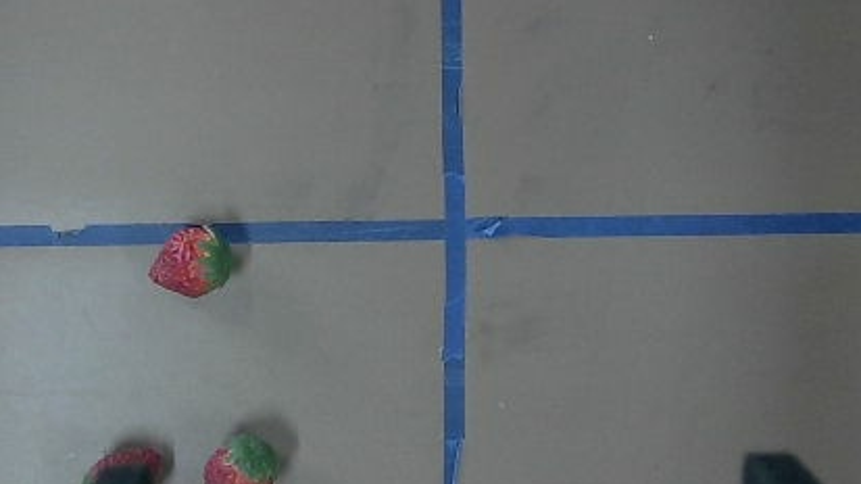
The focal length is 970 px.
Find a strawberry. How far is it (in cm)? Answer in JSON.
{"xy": [194, 263], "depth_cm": 43.1}
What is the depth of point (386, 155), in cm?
45.8
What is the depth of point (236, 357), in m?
0.460
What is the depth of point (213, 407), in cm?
46.1
